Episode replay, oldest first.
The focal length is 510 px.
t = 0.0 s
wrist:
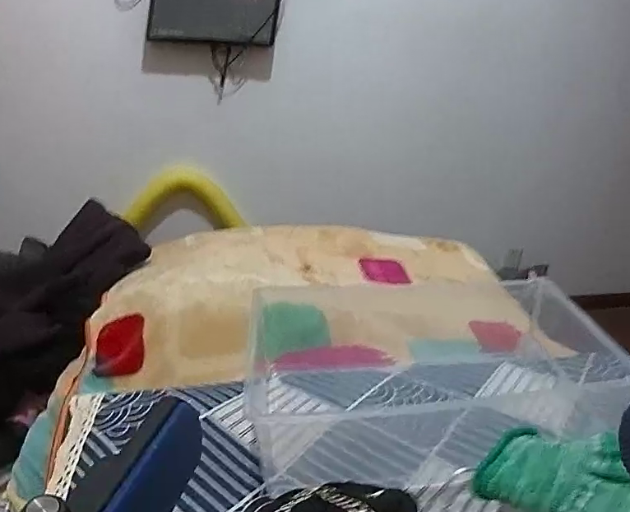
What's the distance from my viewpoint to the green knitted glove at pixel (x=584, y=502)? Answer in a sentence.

The range from the camera to the green knitted glove at pixel (x=584, y=502) is 7.7 inches.

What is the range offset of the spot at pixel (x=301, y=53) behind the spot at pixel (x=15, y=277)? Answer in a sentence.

Subtracting the depth of the spot at pixel (x=15, y=277) from that of the spot at pixel (x=301, y=53) gives 28.2 inches.

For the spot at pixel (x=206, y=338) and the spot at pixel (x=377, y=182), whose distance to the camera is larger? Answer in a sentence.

Between the spot at pixel (x=206, y=338) and the spot at pixel (x=377, y=182), the more distant from the lens is the spot at pixel (x=377, y=182).

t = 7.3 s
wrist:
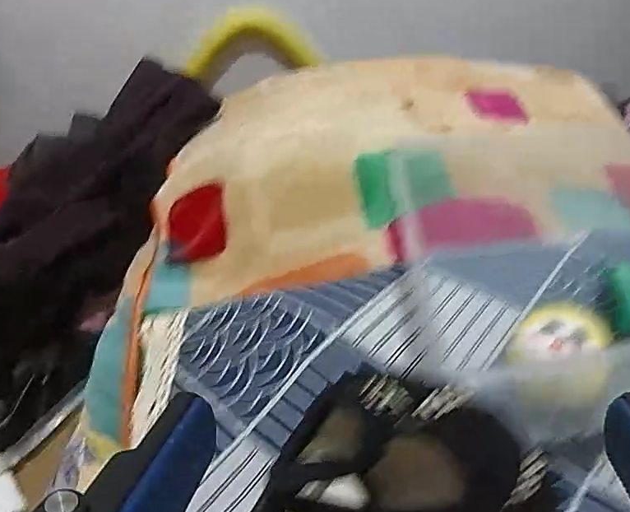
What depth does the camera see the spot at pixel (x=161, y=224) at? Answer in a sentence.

The distance between the lens and the spot at pixel (x=161, y=224) is 22.8 inches.

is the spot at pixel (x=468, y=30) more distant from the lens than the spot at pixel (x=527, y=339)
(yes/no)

Yes.

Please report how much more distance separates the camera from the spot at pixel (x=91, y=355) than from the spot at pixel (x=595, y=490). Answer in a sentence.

Subtracting the depth of the spot at pixel (x=595, y=490) from that of the spot at pixel (x=91, y=355) gives 16.3 inches.

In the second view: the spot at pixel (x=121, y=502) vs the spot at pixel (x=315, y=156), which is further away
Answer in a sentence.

In terms of distance to the camera, between the spot at pixel (x=121, y=502) and the spot at pixel (x=315, y=156) the larger belongs to the spot at pixel (x=315, y=156).

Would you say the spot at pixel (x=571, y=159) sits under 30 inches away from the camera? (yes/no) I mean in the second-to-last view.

No.

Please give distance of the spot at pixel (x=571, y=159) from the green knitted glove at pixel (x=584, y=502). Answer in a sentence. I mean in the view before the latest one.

The segment joining the spot at pixel (x=571, y=159) and the green knitted glove at pixel (x=584, y=502) has a length of 77.3 inches.

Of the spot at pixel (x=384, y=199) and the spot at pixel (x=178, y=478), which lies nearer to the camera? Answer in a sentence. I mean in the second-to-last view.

Measured from the camera, the closer of the spot at pixel (x=384, y=199) and the spot at pixel (x=178, y=478) is the spot at pixel (x=178, y=478).

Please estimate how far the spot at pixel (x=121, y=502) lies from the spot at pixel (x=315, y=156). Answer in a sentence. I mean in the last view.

The actual distance between the spot at pixel (x=121, y=502) and the spot at pixel (x=315, y=156) is close to 19.8 inches.

